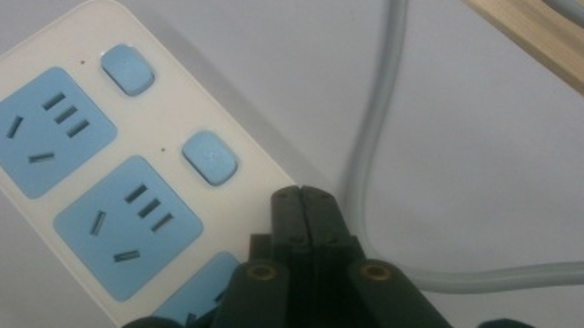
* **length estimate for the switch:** 2 cm
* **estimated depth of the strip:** 11 cm
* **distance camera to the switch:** 12 cm
